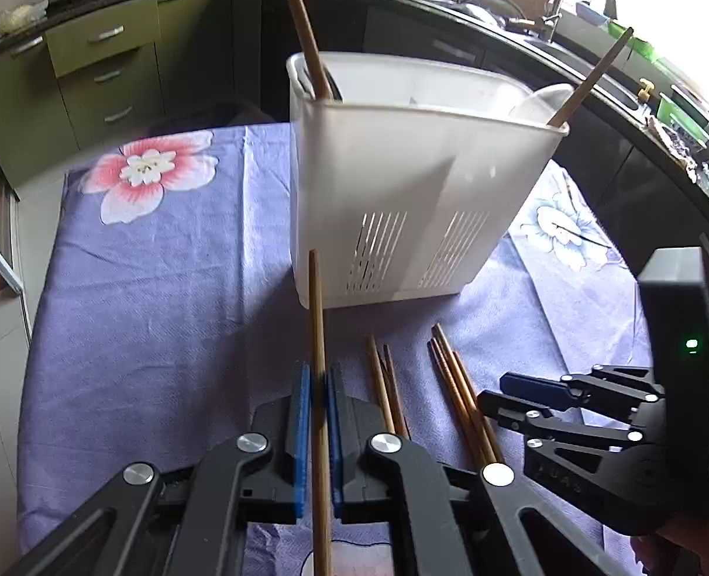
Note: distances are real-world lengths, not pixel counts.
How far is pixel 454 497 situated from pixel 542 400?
16.5cm

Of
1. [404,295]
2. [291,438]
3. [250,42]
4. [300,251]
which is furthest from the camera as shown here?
[250,42]

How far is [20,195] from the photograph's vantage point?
1.138 m

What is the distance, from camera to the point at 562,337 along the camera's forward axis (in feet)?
0.909

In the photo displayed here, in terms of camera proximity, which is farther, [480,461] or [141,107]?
[141,107]

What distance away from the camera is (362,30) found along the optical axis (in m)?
0.907

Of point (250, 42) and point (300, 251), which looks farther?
point (250, 42)

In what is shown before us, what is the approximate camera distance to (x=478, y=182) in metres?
0.175

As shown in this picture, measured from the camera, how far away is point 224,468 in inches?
2.66

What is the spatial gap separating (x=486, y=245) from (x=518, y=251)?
0.116 metres

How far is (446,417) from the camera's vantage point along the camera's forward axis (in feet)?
0.734

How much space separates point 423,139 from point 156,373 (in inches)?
8.26

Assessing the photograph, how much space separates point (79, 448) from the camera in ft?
0.537

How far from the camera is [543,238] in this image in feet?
1.137

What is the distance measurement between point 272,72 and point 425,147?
1557mm

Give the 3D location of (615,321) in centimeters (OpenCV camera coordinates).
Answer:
(27.3, 3.4, 30.0)

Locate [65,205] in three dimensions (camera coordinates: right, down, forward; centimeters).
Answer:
(-30.6, -9.0, 28.6)

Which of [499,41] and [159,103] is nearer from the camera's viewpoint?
[499,41]

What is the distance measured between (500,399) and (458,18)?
3.014ft

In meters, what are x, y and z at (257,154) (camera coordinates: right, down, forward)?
(-0.100, -0.141, 0.350)

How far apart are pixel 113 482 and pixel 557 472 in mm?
169

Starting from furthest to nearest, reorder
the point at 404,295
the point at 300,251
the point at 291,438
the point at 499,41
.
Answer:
the point at 499,41 > the point at 404,295 > the point at 300,251 > the point at 291,438

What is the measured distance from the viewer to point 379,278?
0.234 metres
